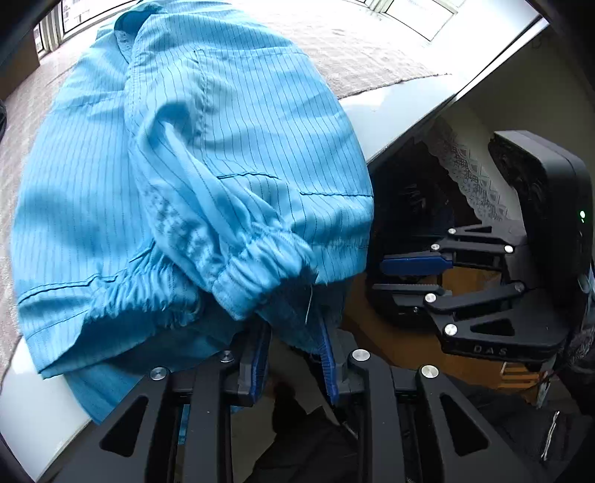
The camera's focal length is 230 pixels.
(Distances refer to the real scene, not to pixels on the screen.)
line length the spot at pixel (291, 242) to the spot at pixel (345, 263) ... 5 centimetres
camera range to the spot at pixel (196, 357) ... 9 centimetres
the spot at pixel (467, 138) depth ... 51 centimetres
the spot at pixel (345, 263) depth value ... 11 centimetres
